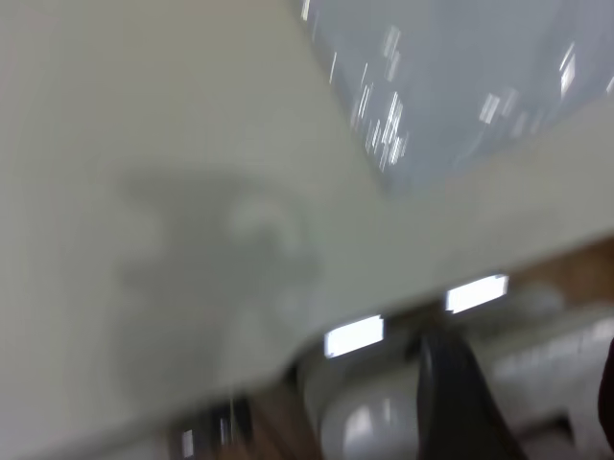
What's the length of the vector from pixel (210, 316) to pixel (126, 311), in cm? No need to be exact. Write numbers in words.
seven centimetres

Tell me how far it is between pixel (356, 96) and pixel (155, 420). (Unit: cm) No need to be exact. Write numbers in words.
thirty-three centimetres

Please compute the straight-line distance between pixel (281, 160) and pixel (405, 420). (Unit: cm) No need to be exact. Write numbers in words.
sixty-five centimetres

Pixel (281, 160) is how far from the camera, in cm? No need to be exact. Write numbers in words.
fifty-two centimetres

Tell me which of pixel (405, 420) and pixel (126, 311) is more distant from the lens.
pixel (405, 420)

